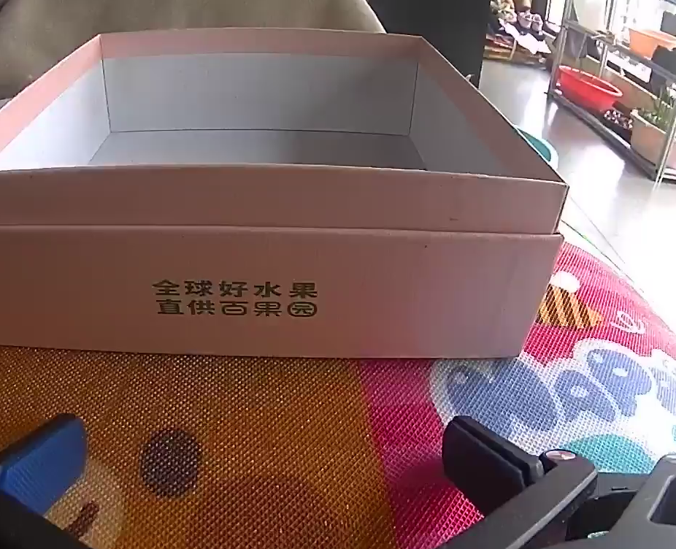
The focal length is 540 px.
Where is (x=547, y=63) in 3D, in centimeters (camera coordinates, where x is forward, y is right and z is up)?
(287.1, 125.8, 122.5)

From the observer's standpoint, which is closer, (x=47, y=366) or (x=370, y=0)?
(x=47, y=366)

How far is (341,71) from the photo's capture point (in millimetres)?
308

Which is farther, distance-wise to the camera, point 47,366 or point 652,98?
point 652,98

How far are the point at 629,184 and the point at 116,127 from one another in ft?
6.089

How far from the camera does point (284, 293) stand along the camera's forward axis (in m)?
0.160

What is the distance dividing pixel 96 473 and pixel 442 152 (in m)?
0.216

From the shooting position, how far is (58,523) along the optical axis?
0.387ft

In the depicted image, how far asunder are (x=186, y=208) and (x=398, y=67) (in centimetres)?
21.2

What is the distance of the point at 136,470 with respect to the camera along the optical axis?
0.136 metres

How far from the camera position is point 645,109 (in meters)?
1.939

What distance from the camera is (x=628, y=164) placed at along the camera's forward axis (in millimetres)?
1879

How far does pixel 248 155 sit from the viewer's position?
29.7 centimetres

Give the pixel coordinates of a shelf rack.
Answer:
[642, 69]

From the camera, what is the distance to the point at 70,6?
14.29 inches

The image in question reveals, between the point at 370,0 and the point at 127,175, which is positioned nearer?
the point at 127,175

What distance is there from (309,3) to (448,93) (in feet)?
0.650

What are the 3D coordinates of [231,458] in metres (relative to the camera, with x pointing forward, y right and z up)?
(0.144, -0.029, -0.051)
